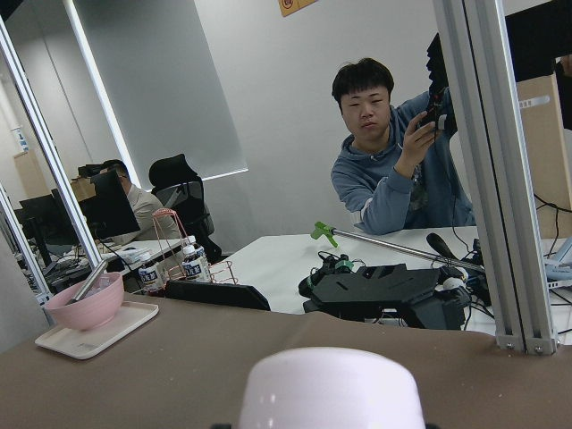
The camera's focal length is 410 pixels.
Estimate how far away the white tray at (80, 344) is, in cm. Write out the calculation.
True size ~ 27.1 cm
Edges: (51, 349), (157, 311)
Apparent size = sqrt((157 - 51)**2 + (349 - 311)**2) = 113 px
Depth = focal length * true size / apparent size = 410 * 27.1 / 113 = 98.3 cm
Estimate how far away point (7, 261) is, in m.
1.662
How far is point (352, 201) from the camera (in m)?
1.507
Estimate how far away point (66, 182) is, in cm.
124.7
